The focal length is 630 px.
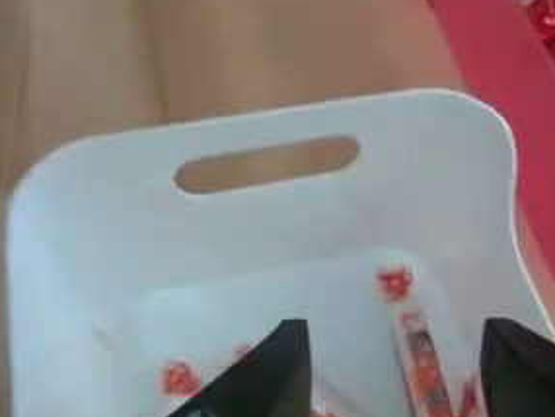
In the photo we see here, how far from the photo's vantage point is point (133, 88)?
29.7cm

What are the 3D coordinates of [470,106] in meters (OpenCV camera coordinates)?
(0.058, -0.030, 0.185)

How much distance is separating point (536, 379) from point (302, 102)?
22.8 centimetres

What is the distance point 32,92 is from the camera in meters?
0.295

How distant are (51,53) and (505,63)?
204 mm

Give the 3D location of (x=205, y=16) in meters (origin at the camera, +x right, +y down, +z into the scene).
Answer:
(-0.034, -0.094, 0.325)

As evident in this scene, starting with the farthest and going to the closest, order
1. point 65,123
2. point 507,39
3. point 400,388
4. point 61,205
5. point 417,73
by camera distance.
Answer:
1. point 417,73
2. point 65,123
3. point 507,39
4. point 400,388
5. point 61,205

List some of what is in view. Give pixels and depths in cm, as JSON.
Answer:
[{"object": "white bin", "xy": [104, 191], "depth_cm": 18.7}]

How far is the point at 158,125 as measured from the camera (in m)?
0.286

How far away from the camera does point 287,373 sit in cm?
8.2

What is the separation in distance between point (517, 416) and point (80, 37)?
284 millimetres

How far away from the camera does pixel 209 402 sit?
0.074 metres

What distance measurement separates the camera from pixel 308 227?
22.4cm

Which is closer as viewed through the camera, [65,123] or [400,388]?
[400,388]

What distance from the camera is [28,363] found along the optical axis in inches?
5.66

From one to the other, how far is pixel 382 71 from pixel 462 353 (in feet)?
0.489

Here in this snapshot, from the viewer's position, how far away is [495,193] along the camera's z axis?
0.622 ft

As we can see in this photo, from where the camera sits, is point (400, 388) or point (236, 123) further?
point (400, 388)
